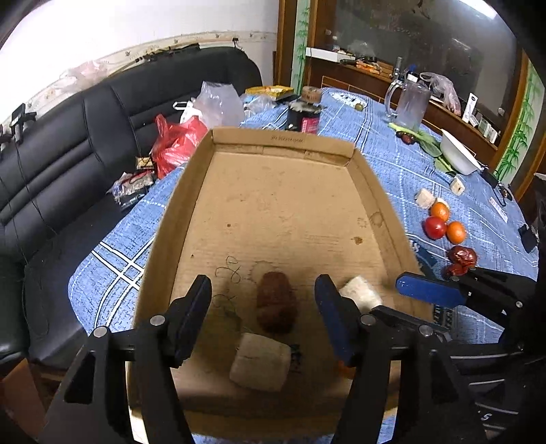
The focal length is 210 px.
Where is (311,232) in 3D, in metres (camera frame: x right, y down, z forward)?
(0.047, 0.008, 0.199)

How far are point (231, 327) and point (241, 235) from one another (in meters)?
0.081

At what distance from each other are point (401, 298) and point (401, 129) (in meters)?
0.468

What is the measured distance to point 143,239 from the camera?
0.573 feet

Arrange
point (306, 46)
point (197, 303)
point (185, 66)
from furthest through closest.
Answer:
point (306, 46)
point (185, 66)
point (197, 303)

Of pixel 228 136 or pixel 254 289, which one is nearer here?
pixel 254 289

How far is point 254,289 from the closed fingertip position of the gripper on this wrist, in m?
0.030

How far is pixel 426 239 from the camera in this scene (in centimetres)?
20.9

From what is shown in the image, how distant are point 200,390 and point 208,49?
4.494 ft

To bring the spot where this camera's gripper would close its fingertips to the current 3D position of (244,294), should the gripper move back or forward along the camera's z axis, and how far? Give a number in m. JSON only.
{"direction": "forward", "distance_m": 0.022}

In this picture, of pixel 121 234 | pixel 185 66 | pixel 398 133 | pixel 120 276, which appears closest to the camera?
pixel 120 276

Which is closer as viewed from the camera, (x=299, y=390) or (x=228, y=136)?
(x=299, y=390)

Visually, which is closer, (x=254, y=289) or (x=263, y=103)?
(x=254, y=289)

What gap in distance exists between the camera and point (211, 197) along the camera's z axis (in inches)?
8.53

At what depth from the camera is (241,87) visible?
104.7 cm

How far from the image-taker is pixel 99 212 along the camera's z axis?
0.662 meters

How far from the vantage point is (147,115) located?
76.1 centimetres

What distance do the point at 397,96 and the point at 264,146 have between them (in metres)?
0.965

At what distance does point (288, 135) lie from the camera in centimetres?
26.2

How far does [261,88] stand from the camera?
1060 millimetres

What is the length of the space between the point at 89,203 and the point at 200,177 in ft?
2.687

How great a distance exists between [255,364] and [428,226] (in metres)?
0.251

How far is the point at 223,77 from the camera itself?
0.954m

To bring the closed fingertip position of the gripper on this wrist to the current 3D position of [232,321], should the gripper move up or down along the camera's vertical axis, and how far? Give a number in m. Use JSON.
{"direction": "down", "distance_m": 0.034}

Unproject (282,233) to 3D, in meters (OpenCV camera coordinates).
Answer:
(0.017, 0.009, 0.194)

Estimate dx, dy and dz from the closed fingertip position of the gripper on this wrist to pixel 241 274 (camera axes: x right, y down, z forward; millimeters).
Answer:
(-17, 5, 32)

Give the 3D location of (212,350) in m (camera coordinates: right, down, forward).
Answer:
(-0.035, 0.087, 0.123)
